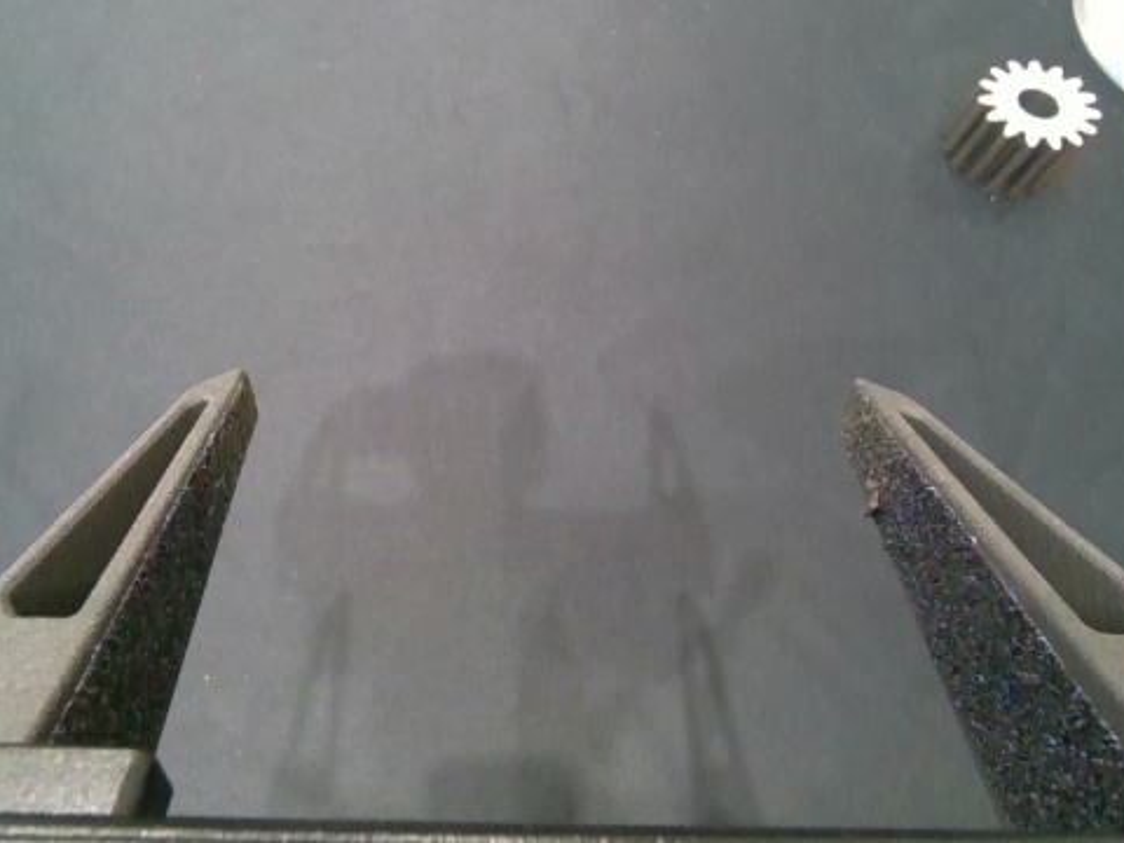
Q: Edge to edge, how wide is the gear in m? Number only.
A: 0.039
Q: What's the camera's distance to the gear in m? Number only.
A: 0.268
